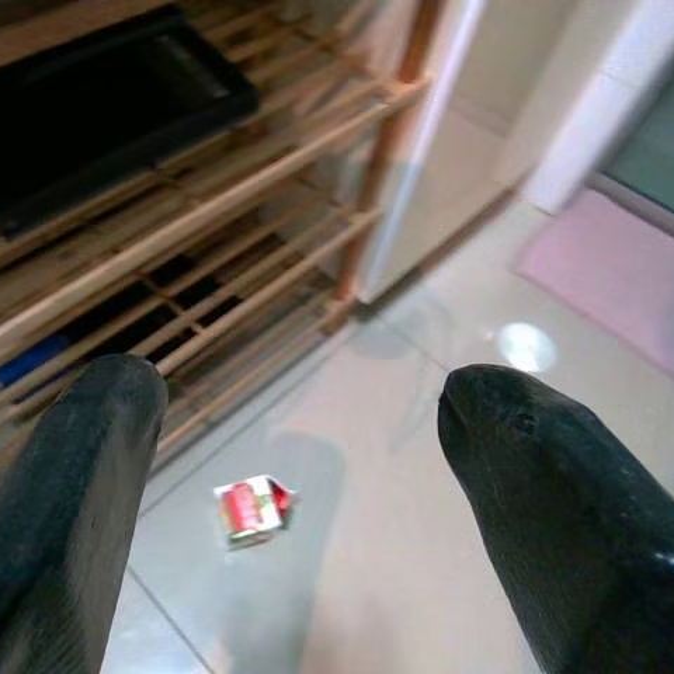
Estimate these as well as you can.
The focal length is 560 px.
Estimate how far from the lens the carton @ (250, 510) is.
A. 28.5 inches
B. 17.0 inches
A. 28.5 inches
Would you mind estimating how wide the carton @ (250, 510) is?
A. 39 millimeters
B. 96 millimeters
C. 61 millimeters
B. 96 millimeters
